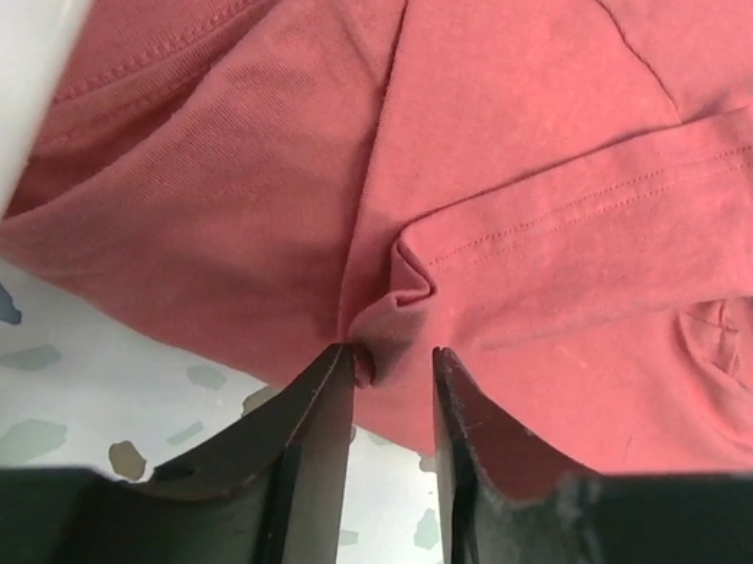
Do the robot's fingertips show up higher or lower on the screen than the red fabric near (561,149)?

lower

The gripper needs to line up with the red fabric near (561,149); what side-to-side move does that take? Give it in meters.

right by 0.054

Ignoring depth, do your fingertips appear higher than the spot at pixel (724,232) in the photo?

no

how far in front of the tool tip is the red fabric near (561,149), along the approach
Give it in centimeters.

6.7

